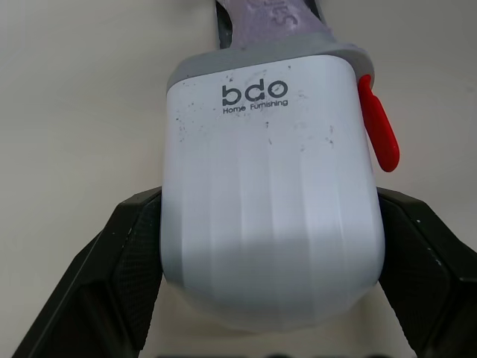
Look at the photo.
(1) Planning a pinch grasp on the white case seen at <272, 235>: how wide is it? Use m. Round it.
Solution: about 0.06 m
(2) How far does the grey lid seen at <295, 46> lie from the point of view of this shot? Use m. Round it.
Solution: about 0.09 m
